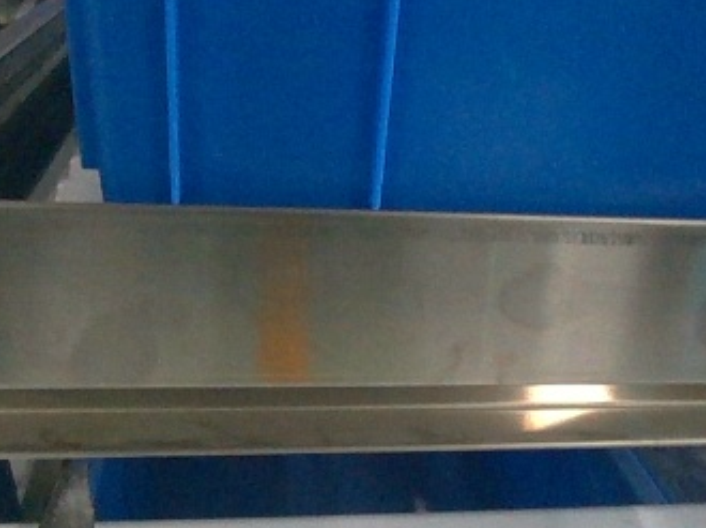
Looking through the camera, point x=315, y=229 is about 28.9 cm away.
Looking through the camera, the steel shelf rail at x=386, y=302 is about 30.3 cm away.
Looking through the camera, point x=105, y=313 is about 29.5 cm away.
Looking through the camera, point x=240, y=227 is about 28.6 cm away.
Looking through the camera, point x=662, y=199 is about 31.2 cm away.
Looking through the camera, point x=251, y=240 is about 28.8 cm away.
